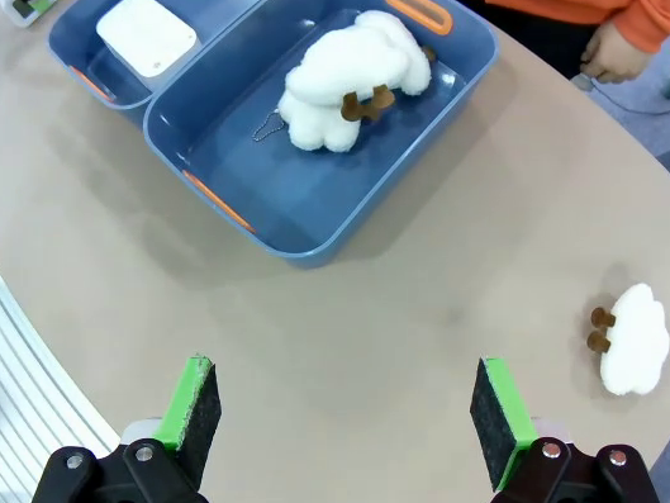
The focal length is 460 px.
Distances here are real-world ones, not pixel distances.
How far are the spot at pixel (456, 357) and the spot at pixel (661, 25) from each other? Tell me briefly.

Close to 44.7 centimetres.

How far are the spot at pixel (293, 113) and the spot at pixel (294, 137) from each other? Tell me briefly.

Close to 2.2 centimetres.

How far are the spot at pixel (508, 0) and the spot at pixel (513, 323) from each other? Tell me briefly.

Close to 41.0 centimetres.

